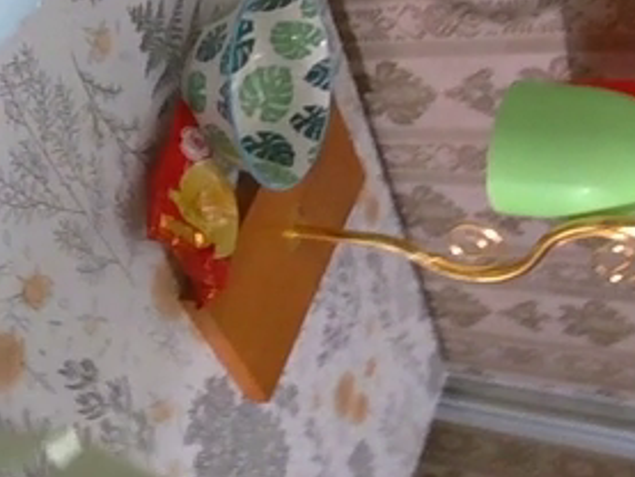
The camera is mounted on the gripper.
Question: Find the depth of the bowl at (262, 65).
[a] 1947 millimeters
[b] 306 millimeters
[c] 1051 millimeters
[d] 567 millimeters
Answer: d

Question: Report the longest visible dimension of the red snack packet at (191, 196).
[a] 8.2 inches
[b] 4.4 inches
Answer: b

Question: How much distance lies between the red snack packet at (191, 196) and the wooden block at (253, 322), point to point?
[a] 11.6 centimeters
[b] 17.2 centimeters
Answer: a

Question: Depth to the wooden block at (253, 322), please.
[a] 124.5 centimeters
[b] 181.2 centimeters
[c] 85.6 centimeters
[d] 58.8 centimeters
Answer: d

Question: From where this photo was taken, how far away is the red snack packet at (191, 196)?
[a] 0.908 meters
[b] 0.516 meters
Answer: b

